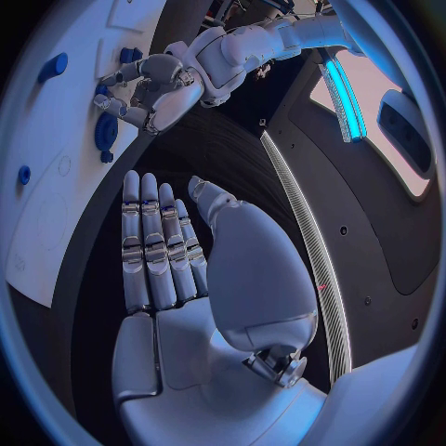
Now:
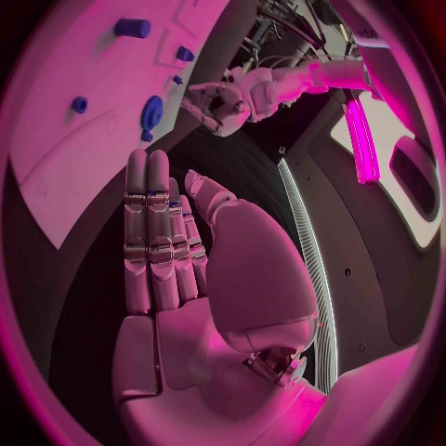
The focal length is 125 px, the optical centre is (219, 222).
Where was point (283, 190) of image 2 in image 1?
[269, 162]
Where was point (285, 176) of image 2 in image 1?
[269, 147]
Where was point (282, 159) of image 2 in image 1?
[264, 131]
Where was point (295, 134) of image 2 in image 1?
[273, 103]
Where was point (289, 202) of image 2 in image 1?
[276, 172]
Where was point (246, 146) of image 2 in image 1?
[225, 126]
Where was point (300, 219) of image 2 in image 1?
[290, 188]
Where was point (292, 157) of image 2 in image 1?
[273, 127]
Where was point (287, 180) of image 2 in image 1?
[272, 151]
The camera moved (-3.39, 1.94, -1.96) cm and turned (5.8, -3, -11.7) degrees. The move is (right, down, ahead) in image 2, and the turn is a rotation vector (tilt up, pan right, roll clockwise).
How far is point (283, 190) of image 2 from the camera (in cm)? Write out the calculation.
Match in image 1: (269, 162)
Lens distortion: too large to triangulate
Estimated depth ≈ 231.0 cm
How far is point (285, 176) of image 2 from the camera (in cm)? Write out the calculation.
Match in image 1: (269, 147)
Lens distortion: too large to triangulate
Estimated depth ≈ 253.7 cm
